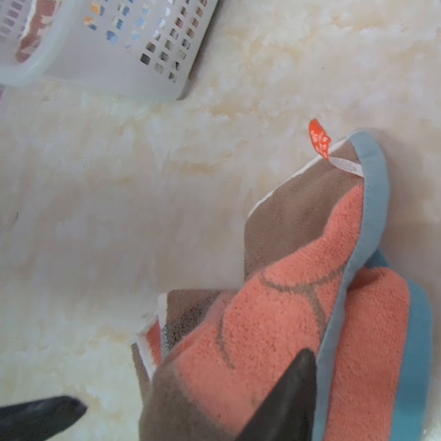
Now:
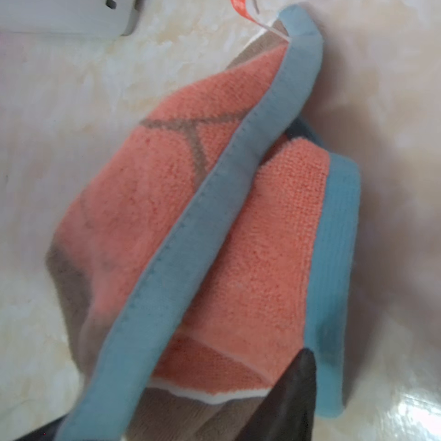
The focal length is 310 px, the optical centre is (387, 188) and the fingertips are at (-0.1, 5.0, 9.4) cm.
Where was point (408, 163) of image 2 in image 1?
out of view
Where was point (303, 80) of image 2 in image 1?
[380, 214]
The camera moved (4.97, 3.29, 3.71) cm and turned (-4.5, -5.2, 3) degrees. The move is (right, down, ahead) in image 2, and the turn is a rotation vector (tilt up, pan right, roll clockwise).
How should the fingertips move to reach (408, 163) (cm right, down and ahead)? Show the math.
Same point in image 1: out of view, so can't triangulate
Estimated depth: about 13.7 cm
Right of the camera = (x - centre x) * depth / focal length = (408 - 387) * 13.7 / 310 = 0.9 cm
Down from the camera = (y - centre y) * depth / focal length = (163 - 188) * 13.7 / 310 = -1.1 cm
From the fingertips = (right, down, depth) - fingertips = (0.9, -1.1, 13.7) - (-0.1, 5.0, 9.4) = (1.0, -6.1, 4.3) cm
Between the fingers? no
